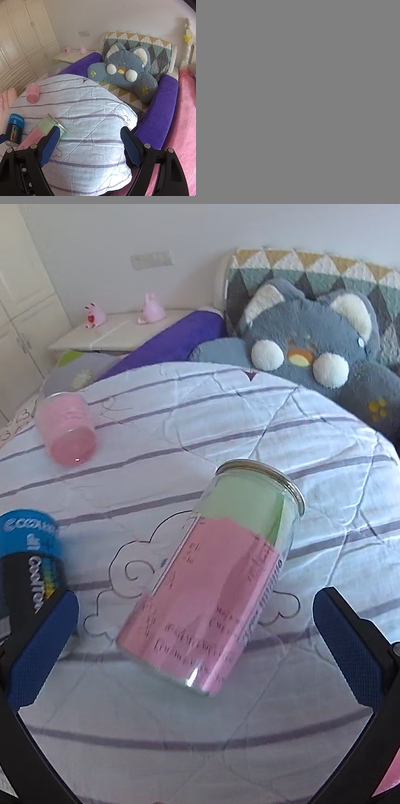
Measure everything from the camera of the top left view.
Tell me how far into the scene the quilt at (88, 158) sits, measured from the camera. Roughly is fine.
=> Around 17 centimetres
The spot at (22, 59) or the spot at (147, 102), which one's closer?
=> The spot at (147, 102)
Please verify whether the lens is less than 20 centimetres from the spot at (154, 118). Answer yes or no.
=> No
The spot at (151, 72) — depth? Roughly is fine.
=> Around 62 centimetres
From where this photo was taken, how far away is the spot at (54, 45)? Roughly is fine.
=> Around 166 centimetres
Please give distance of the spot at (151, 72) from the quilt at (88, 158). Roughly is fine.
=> Around 72 centimetres
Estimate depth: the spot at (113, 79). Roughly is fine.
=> Around 75 centimetres
